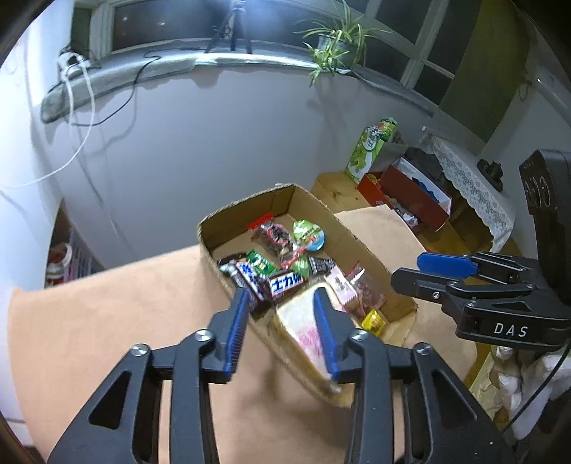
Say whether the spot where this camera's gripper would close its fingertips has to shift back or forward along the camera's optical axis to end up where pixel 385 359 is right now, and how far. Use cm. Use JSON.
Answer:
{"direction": "back", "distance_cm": 6.7}

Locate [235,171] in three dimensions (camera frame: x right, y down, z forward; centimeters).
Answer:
(-15.3, -22.0, 69.5)

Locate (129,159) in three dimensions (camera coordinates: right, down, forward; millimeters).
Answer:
(-421, -218, 475)

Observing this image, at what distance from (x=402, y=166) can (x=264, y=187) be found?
568 mm

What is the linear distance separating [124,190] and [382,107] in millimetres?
971

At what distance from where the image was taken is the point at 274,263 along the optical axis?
293 millimetres

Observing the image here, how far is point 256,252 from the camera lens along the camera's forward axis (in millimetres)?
292

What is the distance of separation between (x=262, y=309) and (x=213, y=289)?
0.072 metres

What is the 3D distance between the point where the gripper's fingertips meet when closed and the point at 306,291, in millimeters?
125

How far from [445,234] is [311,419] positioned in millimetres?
1068

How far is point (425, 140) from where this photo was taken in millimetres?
940

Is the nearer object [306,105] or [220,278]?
[220,278]

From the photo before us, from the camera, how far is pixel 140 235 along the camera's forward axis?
709mm

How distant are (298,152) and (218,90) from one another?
1.229ft

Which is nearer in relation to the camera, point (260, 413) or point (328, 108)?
point (260, 413)

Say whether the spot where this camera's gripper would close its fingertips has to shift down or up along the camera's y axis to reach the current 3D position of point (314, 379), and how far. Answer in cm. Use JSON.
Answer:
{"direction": "down", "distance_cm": 11.9}

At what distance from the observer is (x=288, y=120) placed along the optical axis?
614 millimetres

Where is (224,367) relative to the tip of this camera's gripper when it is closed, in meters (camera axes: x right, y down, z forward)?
(-0.020, 0.011, -0.065)

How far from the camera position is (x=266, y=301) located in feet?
0.761

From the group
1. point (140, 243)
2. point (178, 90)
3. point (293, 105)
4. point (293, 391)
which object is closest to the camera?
point (293, 391)

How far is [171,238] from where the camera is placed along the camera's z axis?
80.9cm

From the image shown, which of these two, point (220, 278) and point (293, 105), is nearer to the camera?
point (220, 278)

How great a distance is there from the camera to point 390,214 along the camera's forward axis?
41.9 centimetres

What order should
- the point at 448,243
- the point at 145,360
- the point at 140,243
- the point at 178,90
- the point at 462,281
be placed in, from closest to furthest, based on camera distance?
the point at 145,360 < the point at 462,281 < the point at 178,90 < the point at 140,243 < the point at 448,243

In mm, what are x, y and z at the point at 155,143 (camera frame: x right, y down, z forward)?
(-340, -255, 484)

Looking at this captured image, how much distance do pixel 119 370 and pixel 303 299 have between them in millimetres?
208

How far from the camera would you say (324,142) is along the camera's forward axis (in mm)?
750
